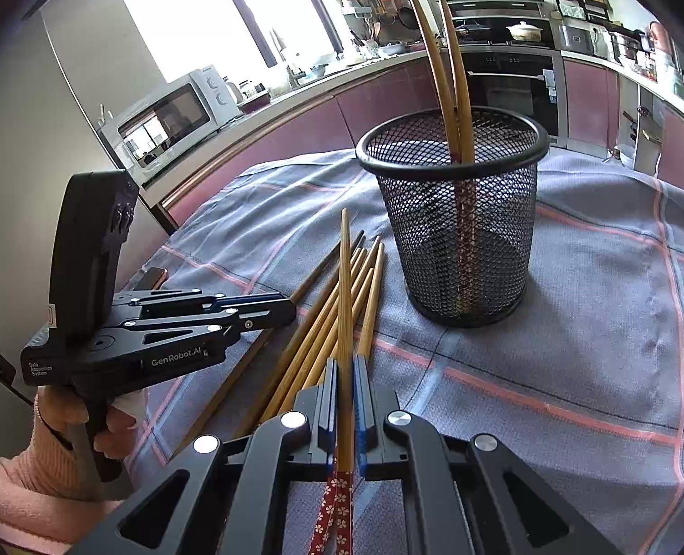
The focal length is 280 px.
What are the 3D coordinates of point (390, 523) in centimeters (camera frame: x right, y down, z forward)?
(2.2, 10.8, 8.6)

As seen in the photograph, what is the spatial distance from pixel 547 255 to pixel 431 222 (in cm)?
11.4

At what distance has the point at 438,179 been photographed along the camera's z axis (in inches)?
3.35

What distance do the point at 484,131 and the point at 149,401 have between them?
0.321 metres

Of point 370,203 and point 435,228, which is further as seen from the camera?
point 370,203

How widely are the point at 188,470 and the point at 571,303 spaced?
194 millimetres

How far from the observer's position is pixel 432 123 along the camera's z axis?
13.8 cm

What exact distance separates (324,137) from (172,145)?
51.5cm

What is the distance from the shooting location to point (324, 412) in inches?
3.23

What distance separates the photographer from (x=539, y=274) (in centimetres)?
14.6

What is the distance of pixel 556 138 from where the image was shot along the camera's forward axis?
1433mm

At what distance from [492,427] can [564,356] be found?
0.056 meters

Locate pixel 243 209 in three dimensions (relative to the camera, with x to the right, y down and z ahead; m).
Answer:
(-0.136, -0.096, 0.363)

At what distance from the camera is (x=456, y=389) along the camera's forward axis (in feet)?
0.400

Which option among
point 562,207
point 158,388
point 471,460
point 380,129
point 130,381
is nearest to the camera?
point 471,460

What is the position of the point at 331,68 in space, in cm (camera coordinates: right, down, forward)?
(-6.6, -134.3, 141.6)

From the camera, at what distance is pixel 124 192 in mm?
114

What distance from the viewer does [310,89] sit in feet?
2.617

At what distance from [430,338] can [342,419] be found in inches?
2.80

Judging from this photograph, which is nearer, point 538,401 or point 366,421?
point 366,421

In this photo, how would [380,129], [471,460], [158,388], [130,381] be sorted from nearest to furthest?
[471,460] → [130,381] → [380,129] → [158,388]

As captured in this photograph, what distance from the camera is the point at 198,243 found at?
1.141 ft

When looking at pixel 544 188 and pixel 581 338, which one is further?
pixel 544 188
